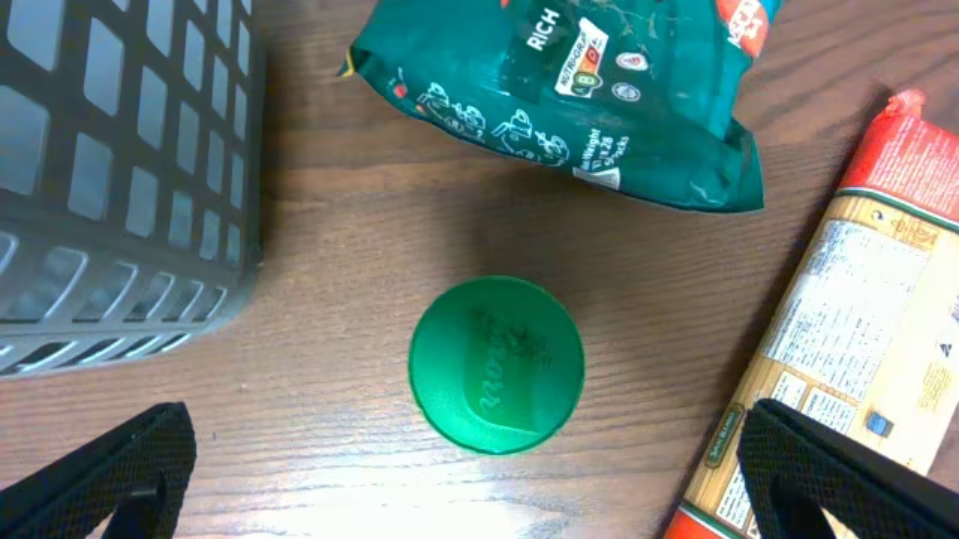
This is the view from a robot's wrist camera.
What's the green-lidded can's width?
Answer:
I'd say 64 millimetres.
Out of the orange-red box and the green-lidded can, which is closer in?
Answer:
The green-lidded can is closer.
